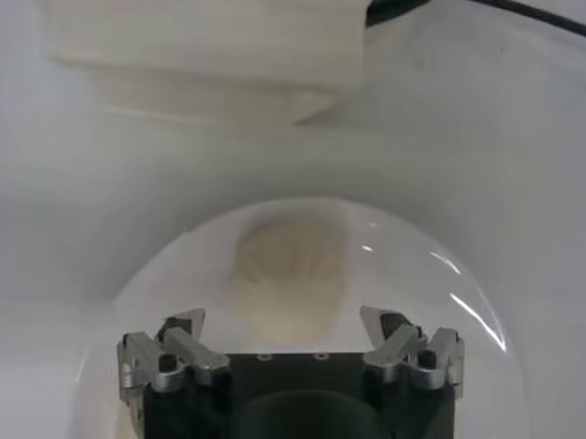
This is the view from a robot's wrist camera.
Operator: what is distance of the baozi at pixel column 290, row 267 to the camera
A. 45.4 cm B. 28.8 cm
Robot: B
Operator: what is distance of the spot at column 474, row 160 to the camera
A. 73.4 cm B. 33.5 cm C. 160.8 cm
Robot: B
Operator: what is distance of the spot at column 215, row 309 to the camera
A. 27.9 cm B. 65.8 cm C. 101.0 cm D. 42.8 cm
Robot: A
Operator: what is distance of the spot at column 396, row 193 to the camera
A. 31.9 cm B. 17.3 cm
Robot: A
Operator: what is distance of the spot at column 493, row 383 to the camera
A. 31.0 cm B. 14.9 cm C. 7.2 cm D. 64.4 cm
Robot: A
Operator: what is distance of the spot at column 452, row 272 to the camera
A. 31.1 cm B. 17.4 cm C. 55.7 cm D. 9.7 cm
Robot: A
